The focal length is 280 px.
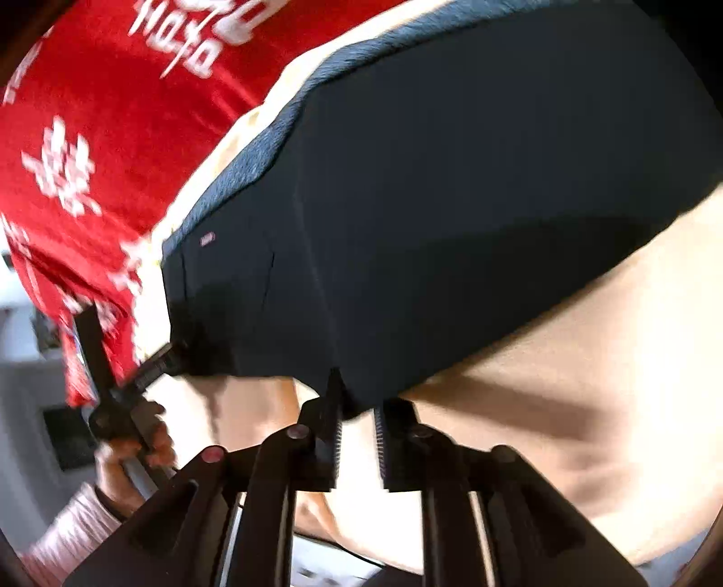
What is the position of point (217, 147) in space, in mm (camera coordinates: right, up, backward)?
(-160, 184, -257)

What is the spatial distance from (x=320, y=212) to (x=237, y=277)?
106mm

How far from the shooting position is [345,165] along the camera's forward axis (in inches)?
5.75

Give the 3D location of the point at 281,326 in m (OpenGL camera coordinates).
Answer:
(-0.051, -0.014, -0.188)

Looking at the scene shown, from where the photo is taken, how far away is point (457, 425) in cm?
11.9

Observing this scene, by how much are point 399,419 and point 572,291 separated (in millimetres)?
87

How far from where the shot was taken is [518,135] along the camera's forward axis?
0.092 metres

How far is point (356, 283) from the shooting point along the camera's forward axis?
14.3 centimetres

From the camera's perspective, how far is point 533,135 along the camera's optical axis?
0.088 meters

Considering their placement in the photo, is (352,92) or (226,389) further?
(226,389)

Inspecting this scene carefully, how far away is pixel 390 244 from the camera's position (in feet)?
0.434

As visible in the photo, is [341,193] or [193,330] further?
[193,330]

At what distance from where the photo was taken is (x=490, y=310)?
10.9 cm

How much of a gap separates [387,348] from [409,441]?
6.0cm

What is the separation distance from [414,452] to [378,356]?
0.064 meters

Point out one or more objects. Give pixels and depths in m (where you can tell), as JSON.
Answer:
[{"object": "pants", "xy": [452, 203], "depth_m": 0.114}, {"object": "peach cloth", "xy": [565, 384]}]

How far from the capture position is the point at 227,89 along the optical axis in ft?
0.630
